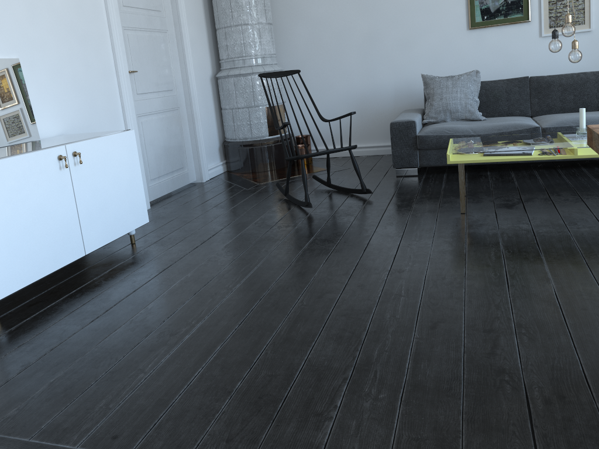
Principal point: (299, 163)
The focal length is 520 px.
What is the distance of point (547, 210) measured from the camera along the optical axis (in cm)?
311

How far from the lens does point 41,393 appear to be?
1.75m

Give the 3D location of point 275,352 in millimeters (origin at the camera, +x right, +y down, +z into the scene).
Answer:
(-87, 681, 1848)

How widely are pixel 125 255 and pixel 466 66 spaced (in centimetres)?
376

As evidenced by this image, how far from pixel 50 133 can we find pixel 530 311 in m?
2.95

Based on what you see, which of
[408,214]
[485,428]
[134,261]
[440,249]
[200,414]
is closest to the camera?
[485,428]

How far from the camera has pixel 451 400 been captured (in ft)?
4.89

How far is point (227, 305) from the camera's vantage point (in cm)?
227

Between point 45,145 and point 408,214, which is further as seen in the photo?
point 45,145

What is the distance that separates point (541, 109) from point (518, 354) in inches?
137

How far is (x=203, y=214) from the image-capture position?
3897 mm

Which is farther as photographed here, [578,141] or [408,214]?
[578,141]

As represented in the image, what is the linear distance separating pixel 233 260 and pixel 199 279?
0.89 ft

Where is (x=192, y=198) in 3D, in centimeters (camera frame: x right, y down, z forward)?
(-93, 31, 448)

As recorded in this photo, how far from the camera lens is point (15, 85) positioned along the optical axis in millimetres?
3076

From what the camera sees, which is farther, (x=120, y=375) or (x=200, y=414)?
(x=120, y=375)

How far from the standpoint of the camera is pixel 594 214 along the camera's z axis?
9.68 feet

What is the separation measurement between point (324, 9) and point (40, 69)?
3.12 metres

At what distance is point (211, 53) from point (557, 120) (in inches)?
134

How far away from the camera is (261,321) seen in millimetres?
2095

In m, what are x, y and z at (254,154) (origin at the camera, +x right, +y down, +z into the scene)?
(-0.47, -0.09, 5.33)

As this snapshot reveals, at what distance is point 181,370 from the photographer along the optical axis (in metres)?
1.79

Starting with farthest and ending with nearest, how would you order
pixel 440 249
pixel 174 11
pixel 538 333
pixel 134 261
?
1. pixel 174 11
2. pixel 134 261
3. pixel 440 249
4. pixel 538 333
